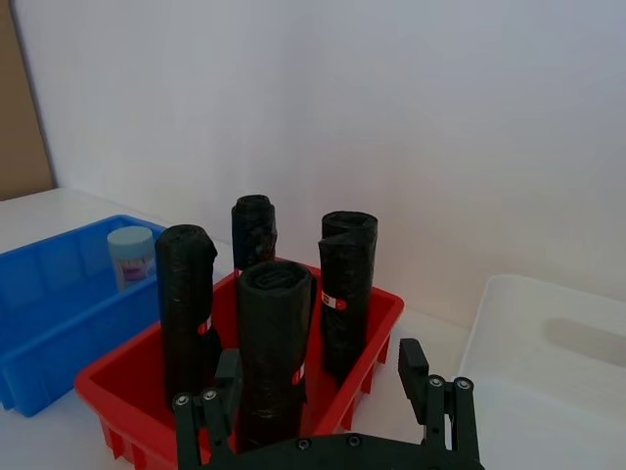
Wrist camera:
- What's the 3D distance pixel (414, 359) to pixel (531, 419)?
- 26.8 cm.
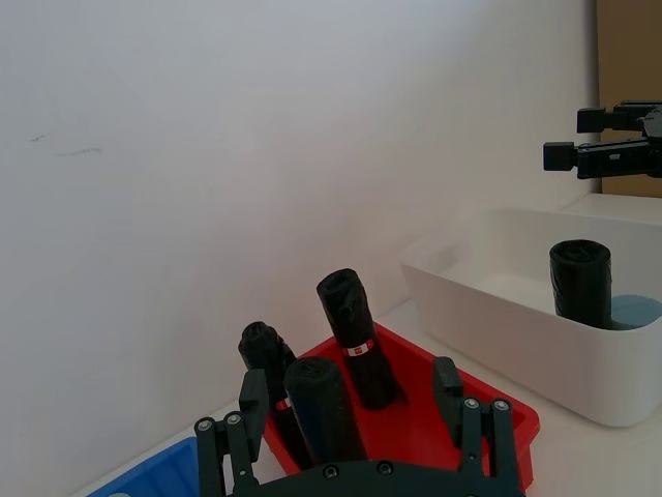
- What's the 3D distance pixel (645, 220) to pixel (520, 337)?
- 47.5 cm.
